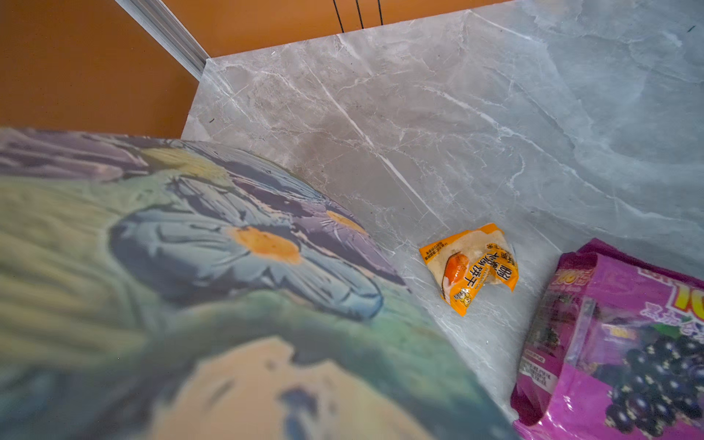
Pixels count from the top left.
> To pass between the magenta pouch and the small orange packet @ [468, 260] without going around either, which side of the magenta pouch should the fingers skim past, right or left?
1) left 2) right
1)
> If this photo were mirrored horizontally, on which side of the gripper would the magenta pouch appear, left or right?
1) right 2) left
2)
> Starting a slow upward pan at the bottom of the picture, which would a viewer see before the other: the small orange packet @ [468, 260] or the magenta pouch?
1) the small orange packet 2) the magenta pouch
2)
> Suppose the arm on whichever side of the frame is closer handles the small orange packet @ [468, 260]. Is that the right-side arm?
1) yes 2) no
1)
